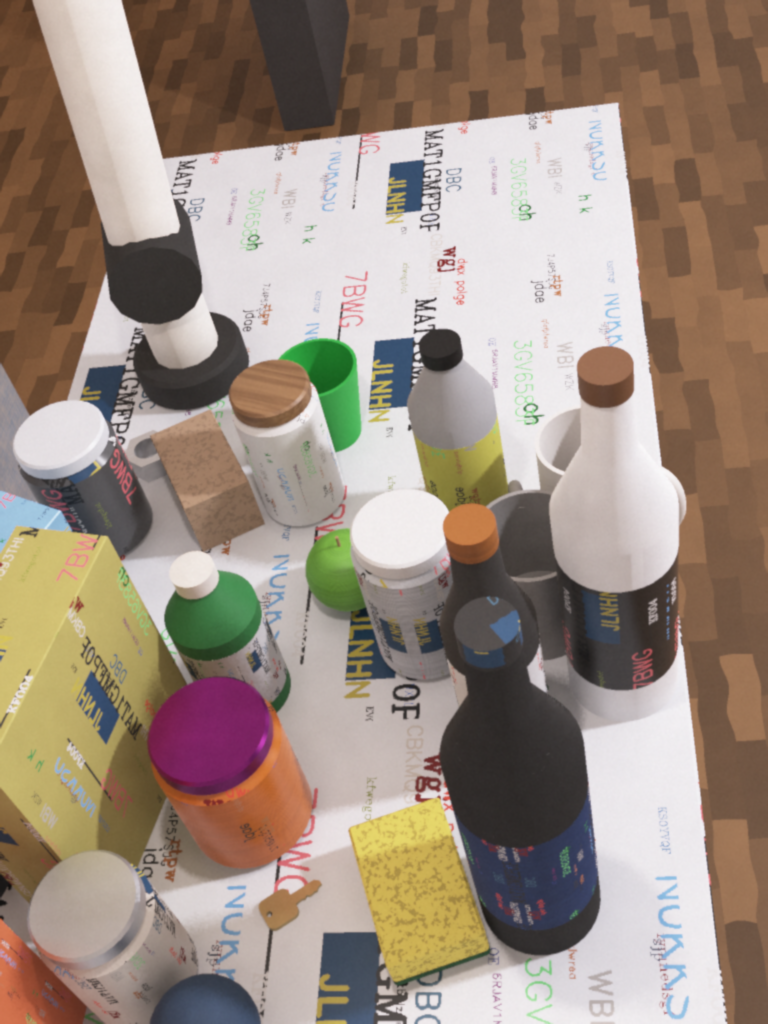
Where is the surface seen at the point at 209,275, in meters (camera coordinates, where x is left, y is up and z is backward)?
(0.177, 0.239, -1.275)

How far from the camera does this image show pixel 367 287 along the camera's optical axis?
1218 millimetres

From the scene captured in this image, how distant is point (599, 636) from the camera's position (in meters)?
0.795

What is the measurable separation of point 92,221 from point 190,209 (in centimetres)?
122.0

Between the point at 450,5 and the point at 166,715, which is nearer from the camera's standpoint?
the point at 166,715

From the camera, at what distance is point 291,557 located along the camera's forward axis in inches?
39.96

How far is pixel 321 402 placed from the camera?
102.4 cm

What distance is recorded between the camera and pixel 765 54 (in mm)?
2458

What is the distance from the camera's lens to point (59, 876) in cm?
73.8

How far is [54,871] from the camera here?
74.1 centimetres

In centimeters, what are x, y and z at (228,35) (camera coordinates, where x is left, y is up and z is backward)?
(35.6, 109.0, -288.2)

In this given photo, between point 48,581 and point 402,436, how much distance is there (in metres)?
0.402

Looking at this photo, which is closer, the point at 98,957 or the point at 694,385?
the point at 98,957

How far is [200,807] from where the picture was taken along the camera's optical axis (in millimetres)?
775

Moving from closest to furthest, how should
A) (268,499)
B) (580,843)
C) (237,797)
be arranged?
(580,843) < (237,797) < (268,499)

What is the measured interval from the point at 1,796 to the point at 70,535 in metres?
0.165

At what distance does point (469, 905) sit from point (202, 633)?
0.805ft
